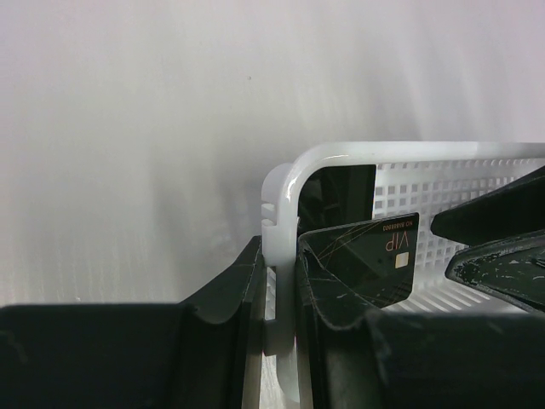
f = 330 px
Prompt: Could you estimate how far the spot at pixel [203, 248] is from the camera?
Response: about 17.1 cm

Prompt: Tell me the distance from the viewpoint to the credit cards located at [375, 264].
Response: about 18.3 cm

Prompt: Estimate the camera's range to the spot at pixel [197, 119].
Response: about 18.2 cm

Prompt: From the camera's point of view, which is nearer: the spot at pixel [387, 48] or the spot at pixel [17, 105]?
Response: the spot at pixel [17, 105]

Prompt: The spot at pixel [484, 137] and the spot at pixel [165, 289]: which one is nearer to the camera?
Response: the spot at pixel [165, 289]

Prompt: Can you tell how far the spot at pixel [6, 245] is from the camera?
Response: about 13.5 cm

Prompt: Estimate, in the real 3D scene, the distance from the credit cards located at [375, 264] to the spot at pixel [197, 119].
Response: about 12.6 cm

